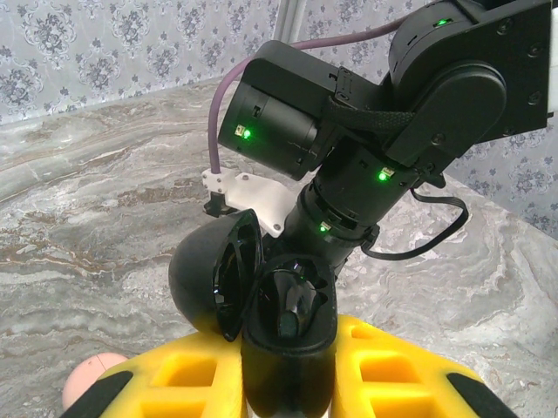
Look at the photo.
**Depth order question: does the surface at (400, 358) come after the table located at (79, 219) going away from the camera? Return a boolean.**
False

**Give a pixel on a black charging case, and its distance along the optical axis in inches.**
(292, 340), 2.6 inches

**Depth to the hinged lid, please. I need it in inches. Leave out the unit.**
2.8

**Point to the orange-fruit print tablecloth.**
Not found.

